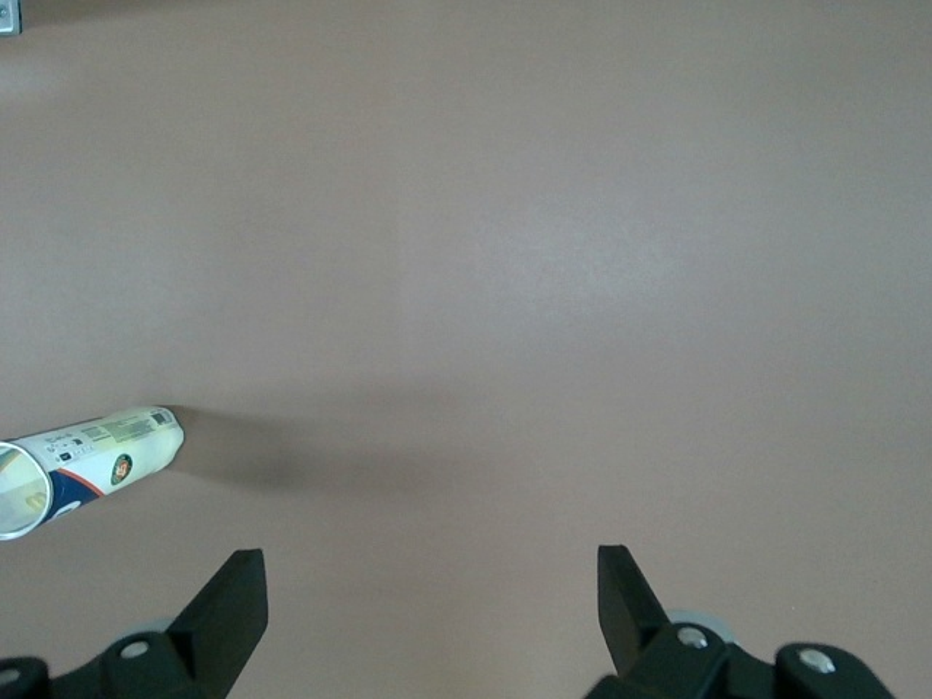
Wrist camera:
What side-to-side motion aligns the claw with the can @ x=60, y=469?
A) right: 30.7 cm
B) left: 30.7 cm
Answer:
B
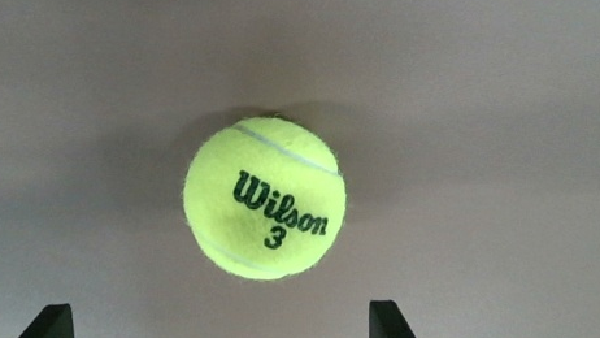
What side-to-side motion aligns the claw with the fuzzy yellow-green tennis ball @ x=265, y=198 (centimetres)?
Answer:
Right: 1.5 cm
